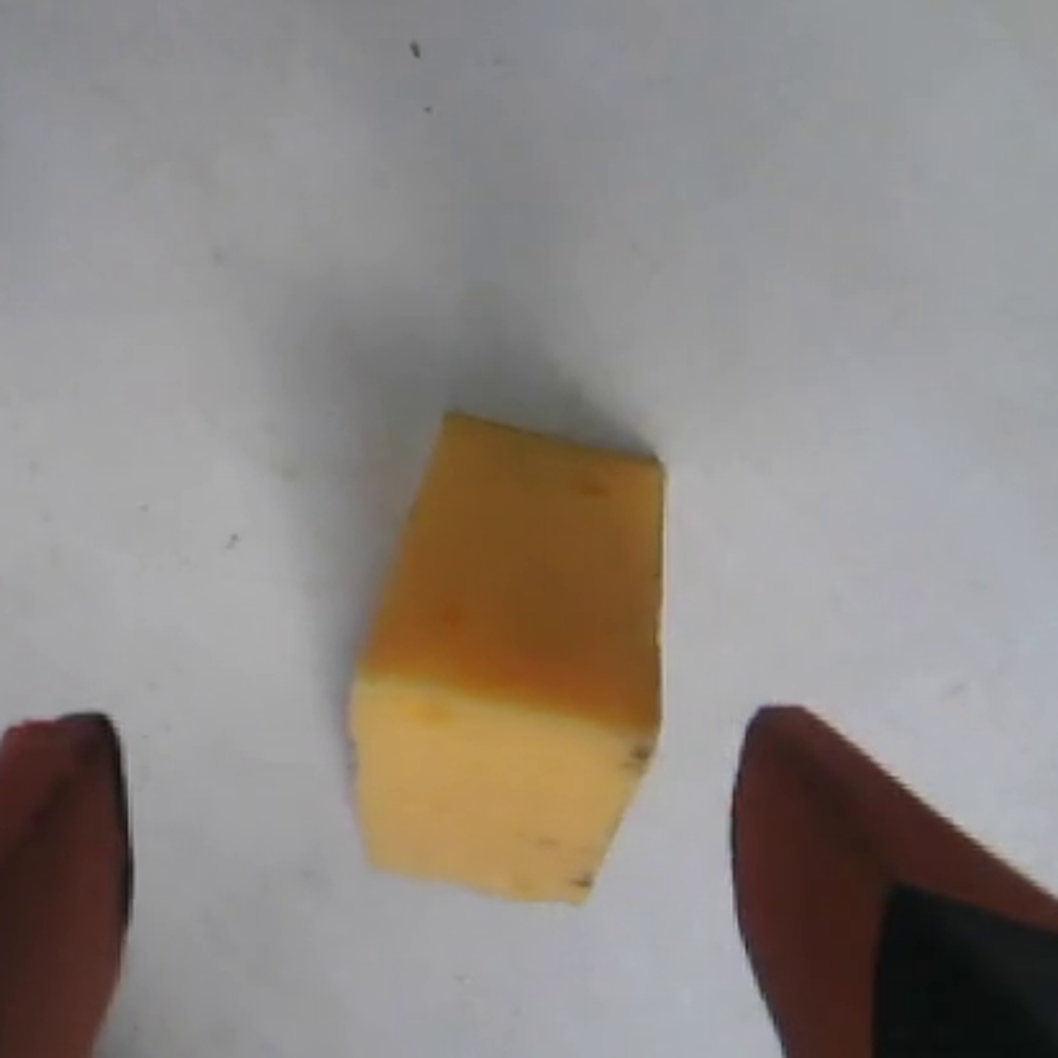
### How wide must the gripper open to fit around the yellow cheese located at 508,672?
I'd estimate 3.1 cm.

### Before I go further, how long is the yellow cheese located at 508,672?
5.8 cm end to end.

